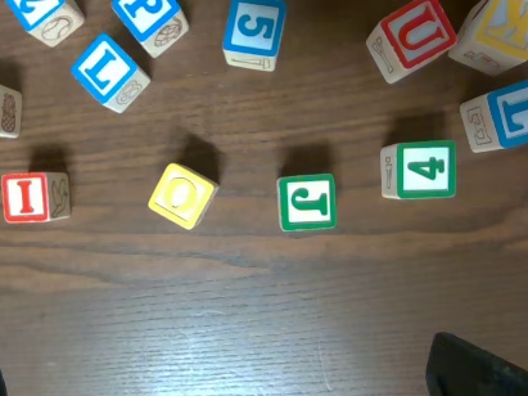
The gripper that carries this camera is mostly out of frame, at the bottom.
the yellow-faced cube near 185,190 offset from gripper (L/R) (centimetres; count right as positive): -1.1
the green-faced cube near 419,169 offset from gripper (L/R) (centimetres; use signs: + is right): 11.5
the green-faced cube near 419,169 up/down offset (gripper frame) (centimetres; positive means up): 0.8
